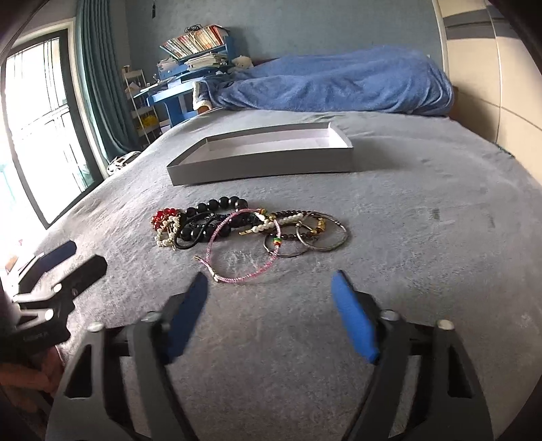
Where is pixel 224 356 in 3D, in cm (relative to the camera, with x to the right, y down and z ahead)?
(-2.8, 8.4, 11.0)

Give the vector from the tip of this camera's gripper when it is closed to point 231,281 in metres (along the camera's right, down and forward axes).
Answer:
(-0.031, 0.010, 0.030)

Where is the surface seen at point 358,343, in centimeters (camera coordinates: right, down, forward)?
(3.7, 4.9, 6.9)

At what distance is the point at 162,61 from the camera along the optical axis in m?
1.350

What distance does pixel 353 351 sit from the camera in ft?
0.330

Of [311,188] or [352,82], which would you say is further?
[352,82]

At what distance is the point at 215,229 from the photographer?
0.209m

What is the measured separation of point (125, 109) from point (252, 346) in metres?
2.390

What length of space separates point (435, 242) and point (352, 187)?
0.421 feet

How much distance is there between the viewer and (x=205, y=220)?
23.7cm

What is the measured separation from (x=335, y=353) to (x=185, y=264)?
0.150m

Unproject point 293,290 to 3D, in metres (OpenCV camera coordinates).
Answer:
(0.018, 0.049, 0.147)

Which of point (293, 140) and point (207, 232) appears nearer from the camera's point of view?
point (207, 232)

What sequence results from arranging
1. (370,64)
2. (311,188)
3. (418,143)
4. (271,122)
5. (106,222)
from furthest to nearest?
(370,64), (271,122), (418,143), (106,222), (311,188)

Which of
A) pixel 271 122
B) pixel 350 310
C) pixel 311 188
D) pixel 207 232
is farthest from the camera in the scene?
pixel 271 122

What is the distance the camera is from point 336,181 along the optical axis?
267 millimetres

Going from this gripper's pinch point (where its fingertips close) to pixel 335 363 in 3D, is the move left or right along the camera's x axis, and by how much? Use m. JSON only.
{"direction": "right", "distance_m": 0.038}

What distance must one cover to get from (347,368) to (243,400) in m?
0.062

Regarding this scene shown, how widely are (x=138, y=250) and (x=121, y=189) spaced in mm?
276

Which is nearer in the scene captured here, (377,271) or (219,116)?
(377,271)

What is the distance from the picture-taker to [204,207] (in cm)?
25.0

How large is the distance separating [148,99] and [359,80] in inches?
65.80

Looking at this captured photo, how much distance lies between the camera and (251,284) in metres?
0.157

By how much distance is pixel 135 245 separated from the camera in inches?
8.68

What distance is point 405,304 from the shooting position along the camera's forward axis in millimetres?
116

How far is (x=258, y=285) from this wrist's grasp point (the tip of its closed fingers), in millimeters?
29

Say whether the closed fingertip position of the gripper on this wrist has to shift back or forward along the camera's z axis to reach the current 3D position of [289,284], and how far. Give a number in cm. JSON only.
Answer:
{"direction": "forward", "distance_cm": 2.2}
